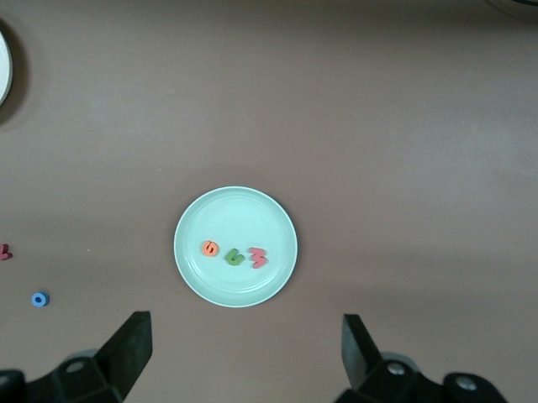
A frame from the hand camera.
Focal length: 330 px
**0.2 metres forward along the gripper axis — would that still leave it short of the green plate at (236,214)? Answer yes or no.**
Yes.

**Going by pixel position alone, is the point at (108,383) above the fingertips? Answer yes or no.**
No.

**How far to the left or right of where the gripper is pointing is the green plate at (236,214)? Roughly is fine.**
0.04 metres to the left.

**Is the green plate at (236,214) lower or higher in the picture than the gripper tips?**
Higher.

